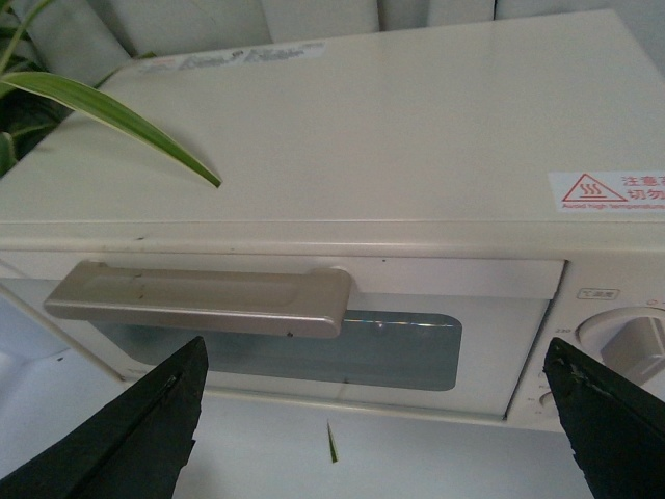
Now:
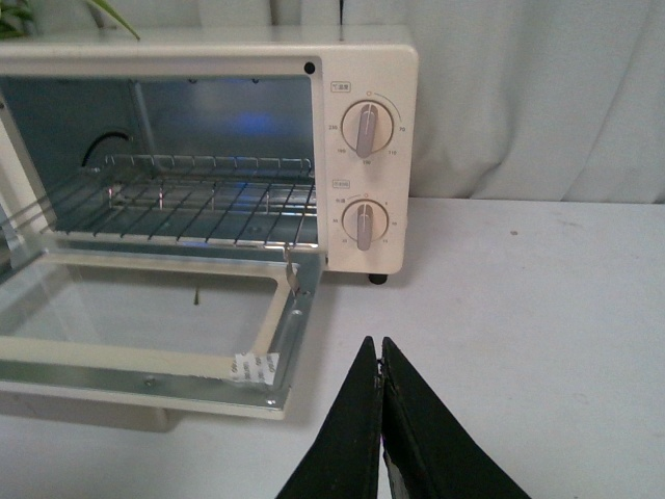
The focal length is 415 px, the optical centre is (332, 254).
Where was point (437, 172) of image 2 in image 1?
hidden
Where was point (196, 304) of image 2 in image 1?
[335, 461]
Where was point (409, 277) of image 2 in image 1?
hidden
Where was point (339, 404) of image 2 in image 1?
on the gripper
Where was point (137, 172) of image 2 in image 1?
hidden
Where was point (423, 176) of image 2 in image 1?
hidden
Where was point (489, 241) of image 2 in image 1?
out of view
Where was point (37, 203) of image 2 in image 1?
[123, 353]
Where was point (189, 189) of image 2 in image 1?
hidden
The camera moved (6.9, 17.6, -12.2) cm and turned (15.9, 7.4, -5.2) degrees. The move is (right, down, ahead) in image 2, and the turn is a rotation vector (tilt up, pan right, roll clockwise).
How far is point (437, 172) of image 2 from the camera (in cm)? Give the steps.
Match in image 1: hidden, so can't triangulate
Depth ~ 51.9 cm
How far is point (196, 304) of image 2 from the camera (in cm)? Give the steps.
Match in image 1: (335, 461)
Lens distortion: small
With the camera's turn undone = (335, 461) rotated by (-15.9, -7.4, 5.2) degrees = (247, 633)
Shift in y = 633 - 304 = 329 px
Pixels from centre = 633 - 254 = 379 px
Depth = (focal length * move down - pixels from centre * move ahead) / shift = (415 * 17.6 - 379 * (-12.2)) / 329 = (7304 - (-4623.8)) / 329 = 11927.8 / 329 = 36.3 cm
